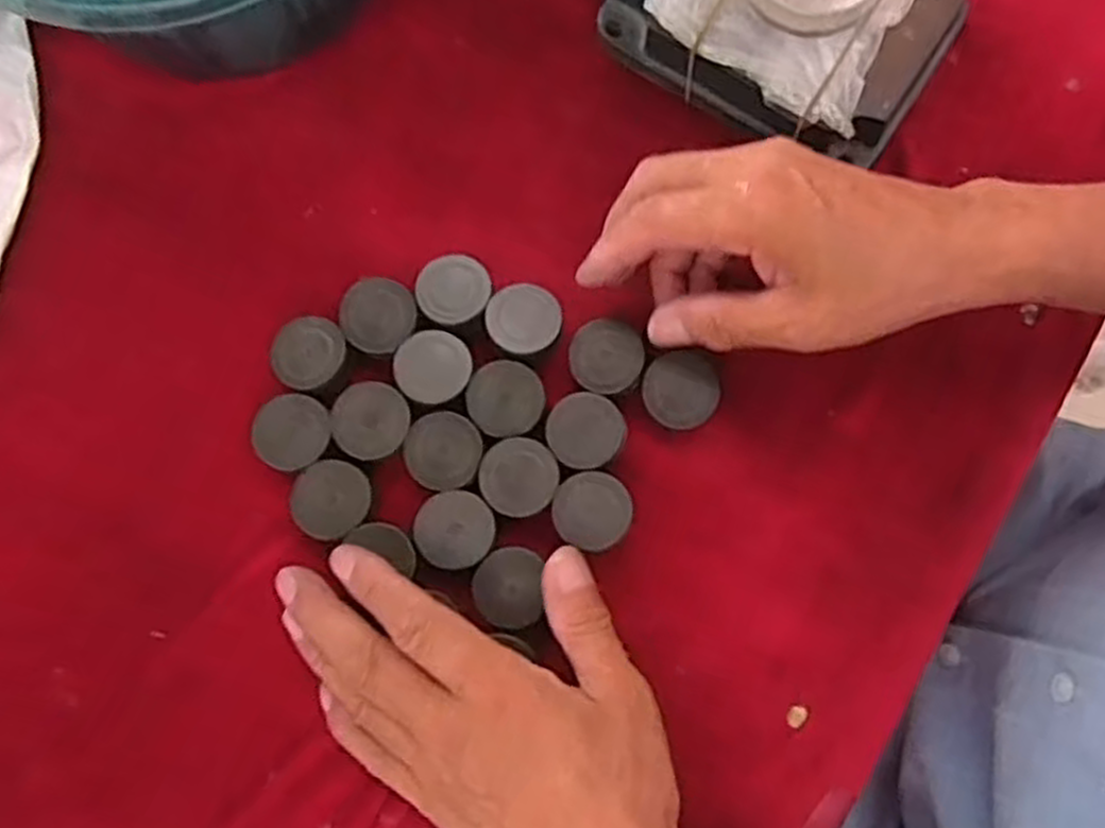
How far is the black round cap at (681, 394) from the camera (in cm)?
36.1
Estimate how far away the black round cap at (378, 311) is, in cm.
37.2
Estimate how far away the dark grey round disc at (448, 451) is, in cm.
35.8
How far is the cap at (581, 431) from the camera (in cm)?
36.1
